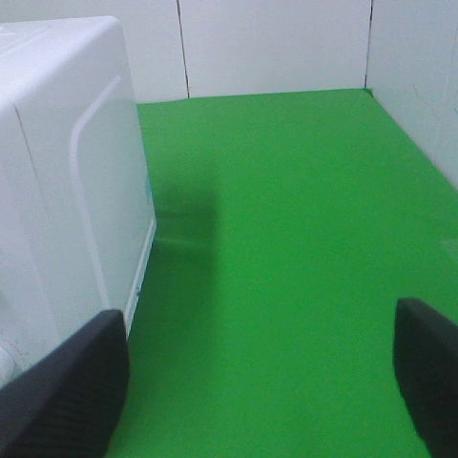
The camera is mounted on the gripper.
Is the microwave located at 33,190 less than 0.07 m away from the gripper tips or not?
No

